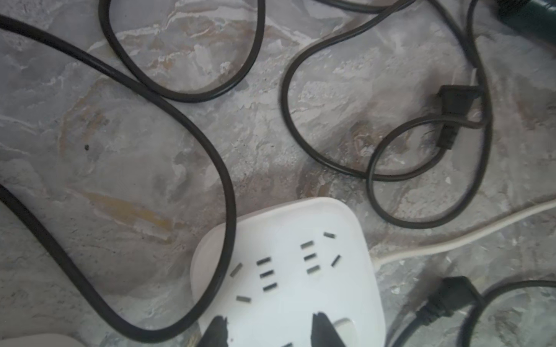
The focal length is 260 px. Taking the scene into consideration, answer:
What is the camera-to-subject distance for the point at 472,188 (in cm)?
21.7

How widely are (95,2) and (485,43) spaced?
311 mm

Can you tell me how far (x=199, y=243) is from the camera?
13.2cm

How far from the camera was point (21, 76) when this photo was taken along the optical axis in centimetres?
13.0

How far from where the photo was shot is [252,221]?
128mm

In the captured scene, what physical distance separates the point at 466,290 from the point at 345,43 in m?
0.182

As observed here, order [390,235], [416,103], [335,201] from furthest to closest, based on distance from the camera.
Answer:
1. [416,103]
2. [390,235]
3. [335,201]

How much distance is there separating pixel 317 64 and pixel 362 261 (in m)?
0.127

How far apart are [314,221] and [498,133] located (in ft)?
0.692

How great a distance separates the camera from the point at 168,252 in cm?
14.1

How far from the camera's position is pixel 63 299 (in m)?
0.123

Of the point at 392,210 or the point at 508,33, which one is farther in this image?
the point at 508,33

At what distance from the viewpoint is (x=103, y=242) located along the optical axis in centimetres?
13.2

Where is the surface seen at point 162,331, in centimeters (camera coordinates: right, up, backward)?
(-6.0, -7.7, -12.9)

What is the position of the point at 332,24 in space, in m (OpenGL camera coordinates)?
(0.040, 0.103, -0.194)

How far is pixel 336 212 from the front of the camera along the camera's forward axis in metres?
0.144

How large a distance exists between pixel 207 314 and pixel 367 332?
8.7 cm

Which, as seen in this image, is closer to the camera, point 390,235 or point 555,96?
point 390,235

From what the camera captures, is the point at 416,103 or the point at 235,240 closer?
the point at 235,240

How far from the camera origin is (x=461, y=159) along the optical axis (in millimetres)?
220

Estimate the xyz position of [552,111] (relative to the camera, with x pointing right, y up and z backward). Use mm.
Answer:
(272, 58, -267)

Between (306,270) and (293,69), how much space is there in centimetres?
12.1

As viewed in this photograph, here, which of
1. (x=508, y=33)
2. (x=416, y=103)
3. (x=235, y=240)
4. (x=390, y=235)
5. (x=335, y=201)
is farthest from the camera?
(x=508, y=33)
